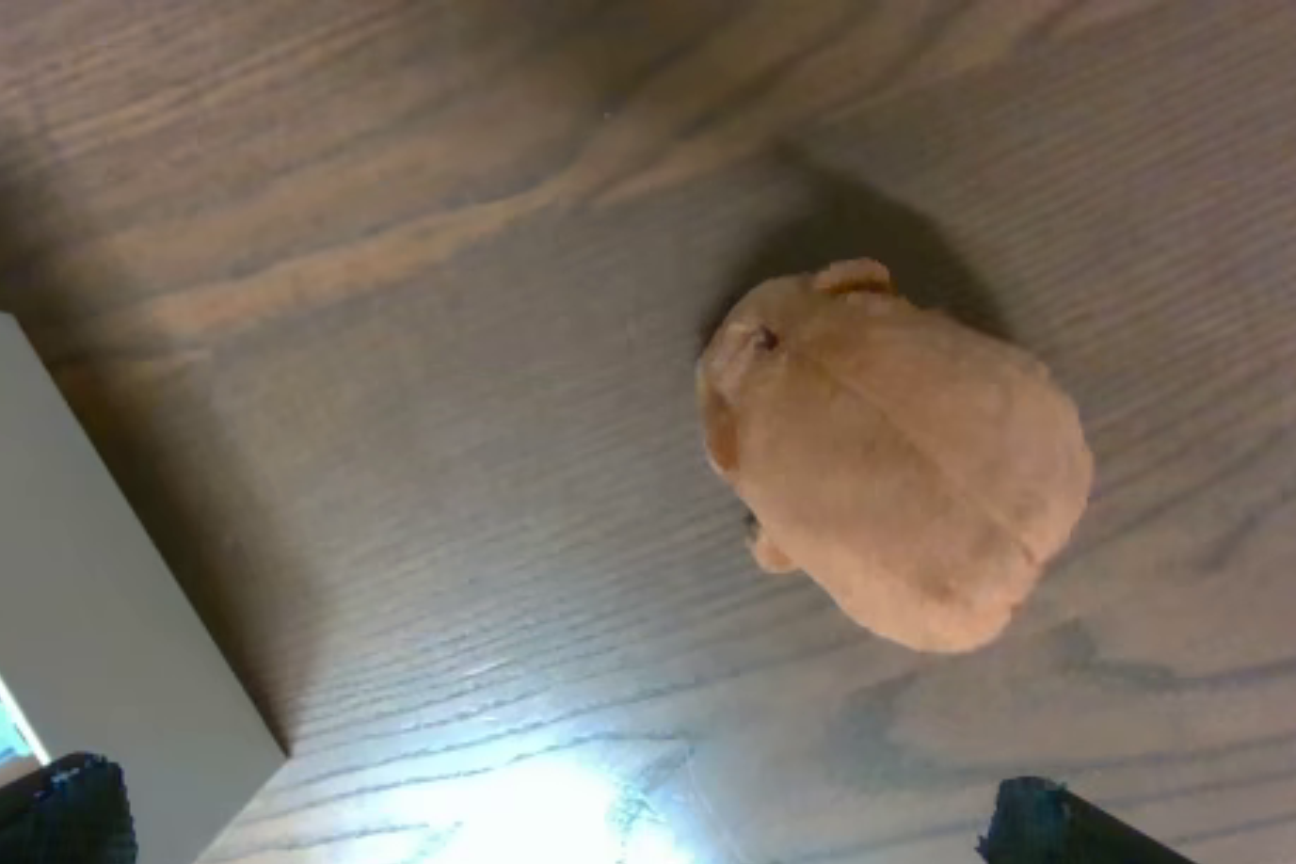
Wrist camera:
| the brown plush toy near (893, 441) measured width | 7.4 centimetres |
